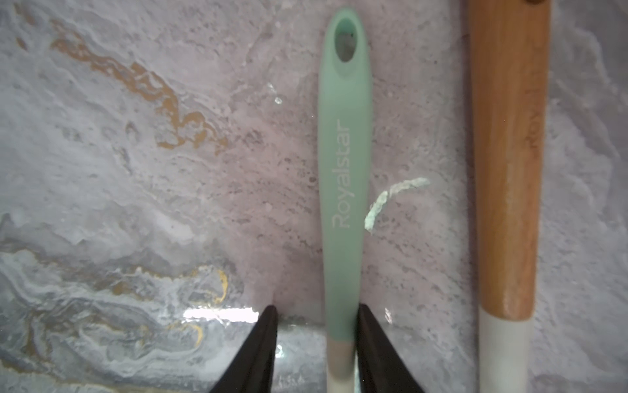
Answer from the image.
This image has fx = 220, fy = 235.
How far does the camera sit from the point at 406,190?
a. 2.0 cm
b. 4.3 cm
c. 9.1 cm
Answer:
c
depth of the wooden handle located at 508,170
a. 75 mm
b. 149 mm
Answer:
a
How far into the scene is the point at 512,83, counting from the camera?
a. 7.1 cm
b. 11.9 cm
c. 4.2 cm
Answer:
a
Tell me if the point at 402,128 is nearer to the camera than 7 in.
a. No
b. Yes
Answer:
b
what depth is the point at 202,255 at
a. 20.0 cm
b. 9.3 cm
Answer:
b
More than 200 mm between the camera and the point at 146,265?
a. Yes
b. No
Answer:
b
